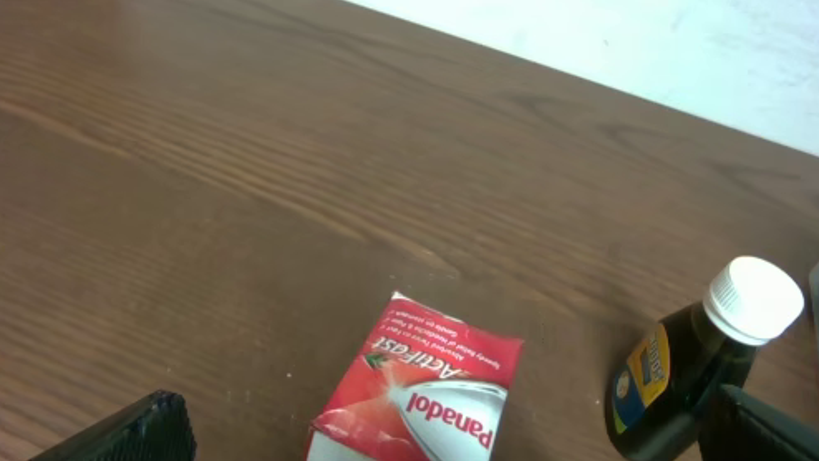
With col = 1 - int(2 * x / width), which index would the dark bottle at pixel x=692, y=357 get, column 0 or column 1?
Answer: Column 0
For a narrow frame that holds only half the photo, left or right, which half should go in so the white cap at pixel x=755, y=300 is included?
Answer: Right
